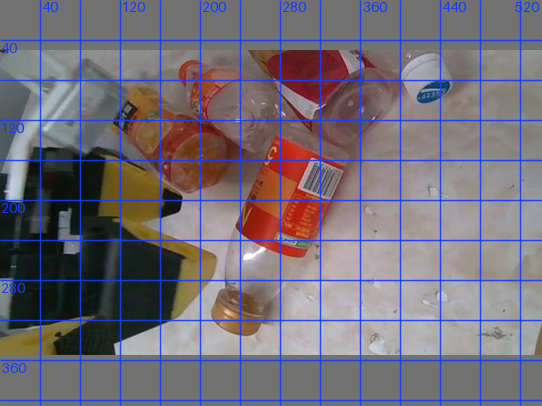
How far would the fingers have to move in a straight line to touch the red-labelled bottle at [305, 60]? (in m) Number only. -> 0.253
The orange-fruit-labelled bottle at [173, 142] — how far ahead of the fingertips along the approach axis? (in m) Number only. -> 0.280
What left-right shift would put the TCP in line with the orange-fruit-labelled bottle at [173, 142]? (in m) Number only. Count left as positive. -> +0.127
